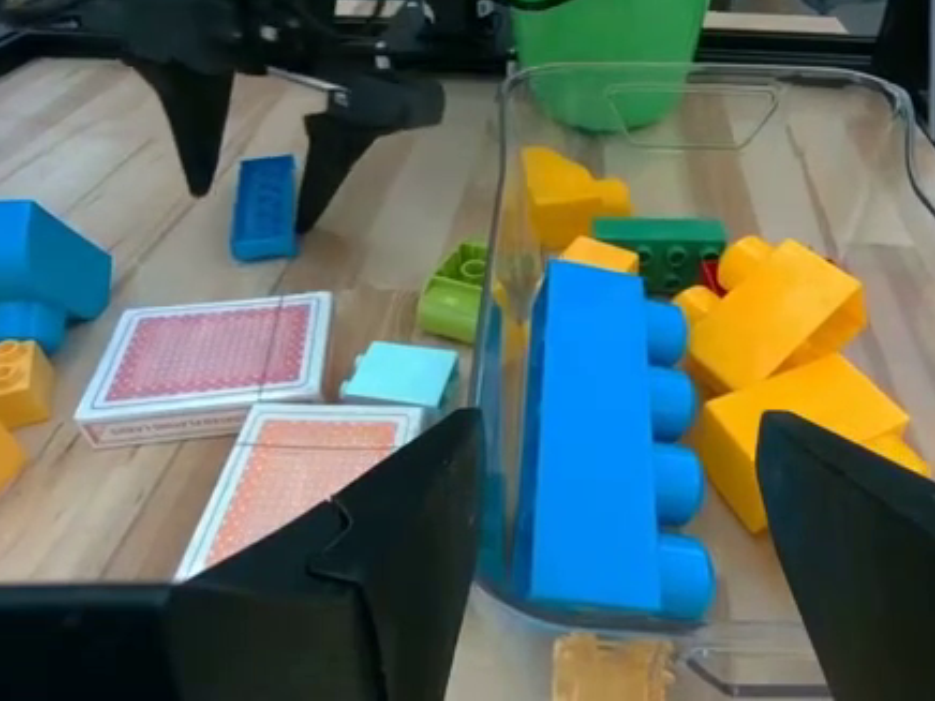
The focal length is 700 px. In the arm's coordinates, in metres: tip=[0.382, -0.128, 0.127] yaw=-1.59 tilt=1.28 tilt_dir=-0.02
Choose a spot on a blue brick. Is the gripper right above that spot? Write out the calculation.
Blue brick: at (26, 269)
Where the gripper would land: below the picture
Gap right in the picture ≈ -0.233 m
Gap up in the picture ≈ 0.164 m
Picture right, in the arm's axes = (cos(yaw), sin(yaw)) = (cos(-1.59), sin(-1.59)) = (-0.019, -1.000)
Picture up, in the arm's axes = (-sin(yaw), cos(yaw)) = (1.000, -0.019)
Move = gap right × picture right + gap up × picture up = -0.233 × (-0.019, -1.000) + 0.164 × (1.000, -0.019) = (0.168, 0.230) m
New position = tip + move = (0.382, -0.128) + (0.168, 0.230) = (0.550, 0.102) m
Length of the move = √(0.168² + 0.230²) = 0.285 m
Lined up (within 0.02 m)? 0.285 ≥ 0.02, so no
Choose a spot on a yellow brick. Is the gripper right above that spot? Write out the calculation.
Yellow brick: at (1, 371)
Where the gripper would land: below the picture
Gap right in the picture ≈ -0.235 m
Gap up in the picture ≈ 0.132 m
Picture right, in the arm's axes = (cos(yaw), sin(yaw)) = (cos(-1.59), sin(-1.59)) = (-0.019, -1.000)
Picture up, in the arm's axes = (-sin(yaw), cos(yaw)) = (1.000, -0.019)
Move = gap right × picture right + gap up × picture up = -0.235 × (-0.019, -1.000) + 0.132 × (1.000, -0.019) = (0.136, 0.232) m
New position = tip + move = (0.382, -0.128) + (0.136, 0.232) = (0.518, 0.104) m
Length of the move = √(0.136² + 0.232²) = 0.269 m
Lined up (within 0.02 m)? 0.269 ≥ 0.02, so no
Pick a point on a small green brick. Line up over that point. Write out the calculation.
Small green brick: at (674, 243)
Where the gripper would land: below the picture
Gap right in the picture ≈ 0.041 m
Gap up in the picture ≈ 0.205 m
Picture right, in the arm's axes = (cos(yaw), sin(yaw)) = (cos(-1.59), sin(-1.59)) = (-0.019, -1.000)
Picture up, in the arm's axes = (-sin(yaw), cos(yaw)) = (1.000, -0.019)
Move = gap right × picture right + gap up × picture up = 0.041 × (-0.019, -1.000) + 0.205 × (1.000, -0.019) = (0.204, -0.045) m
New position = tip + move = (0.382, -0.128) + (0.204, -0.045) = (0.586, -0.173) m
Length of the move = √(0.204² + (-0.045)²) = 0.209 m
Lined up before moving (within 0.02 m)? 0.209 ≥ 0.02, so no
